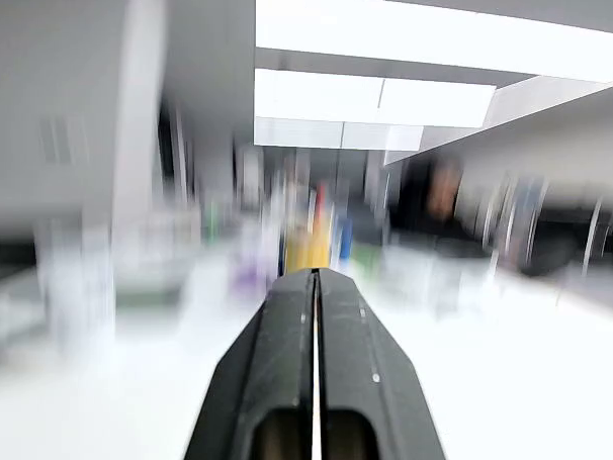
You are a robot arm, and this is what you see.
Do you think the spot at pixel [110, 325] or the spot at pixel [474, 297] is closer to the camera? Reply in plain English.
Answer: Looking at the spot at pixel [110, 325] and the spot at pixel [474, 297], what sits nearer the lens is the spot at pixel [110, 325].
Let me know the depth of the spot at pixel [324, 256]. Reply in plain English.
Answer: The camera depth at the spot at pixel [324, 256] is 543 mm.
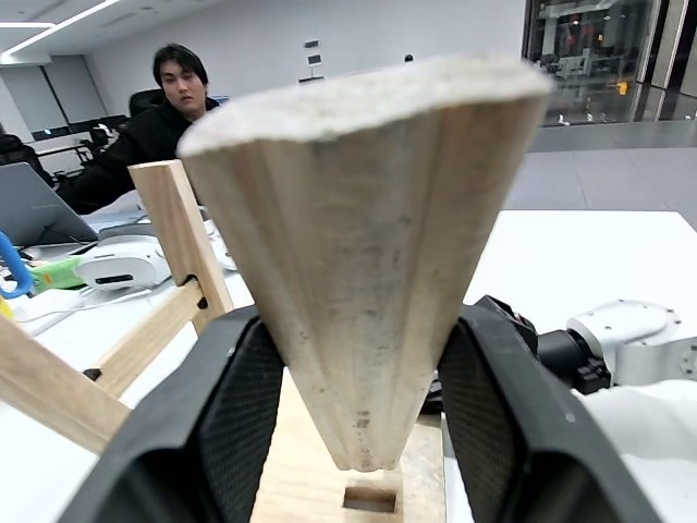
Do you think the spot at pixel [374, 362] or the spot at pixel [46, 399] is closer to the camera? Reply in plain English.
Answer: Looking at the spot at pixel [374, 362] and the spot at pixel [46, 399], what sits nearer the lens is the spot at pixel [374, 362].
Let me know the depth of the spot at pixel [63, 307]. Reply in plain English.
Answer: The camera depth at the spot at pixel [63, 307] is 559 mm.
